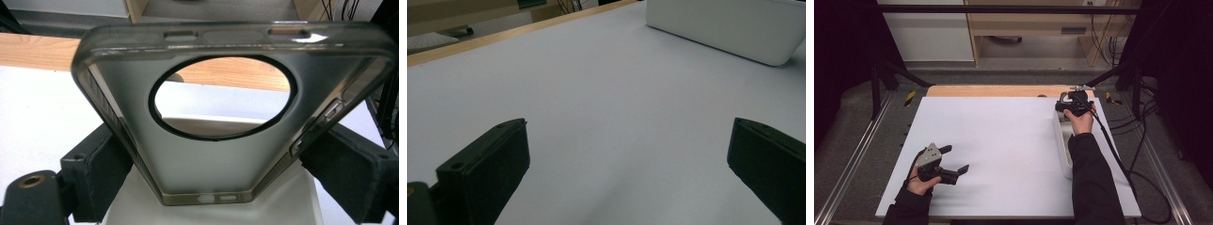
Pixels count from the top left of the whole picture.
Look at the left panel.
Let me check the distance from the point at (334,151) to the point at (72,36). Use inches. 63.1 inches
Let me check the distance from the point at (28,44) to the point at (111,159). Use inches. 15.0 inches
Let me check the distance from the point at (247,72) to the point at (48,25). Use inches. 63.4 inches
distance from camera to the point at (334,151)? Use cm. 7.5 centimeters
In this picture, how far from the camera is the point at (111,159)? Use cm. 7.7 centimeters
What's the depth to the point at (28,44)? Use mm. 335 millimeters
